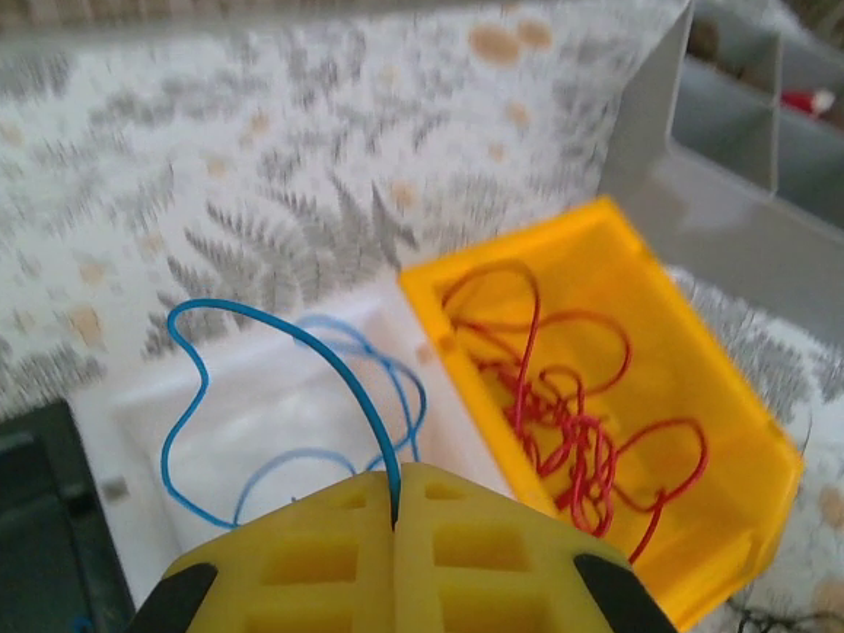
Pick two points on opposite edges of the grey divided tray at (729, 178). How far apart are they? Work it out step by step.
Physical size ≈ 17.0 cm
Edges: (709, 280), (802, 44)
Size in the image = √((802 − 709)² + (280 − 44)²) = 254 px
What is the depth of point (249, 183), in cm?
32.1
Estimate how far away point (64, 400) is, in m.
0.178
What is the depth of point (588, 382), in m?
0.302
